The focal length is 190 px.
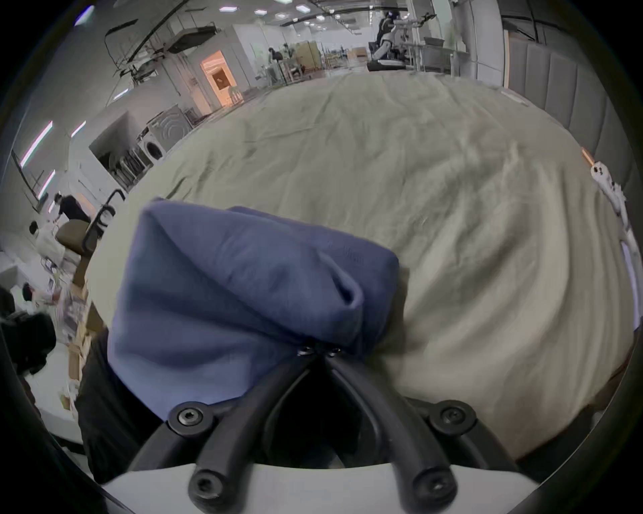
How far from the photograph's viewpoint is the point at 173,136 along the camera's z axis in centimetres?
165.7
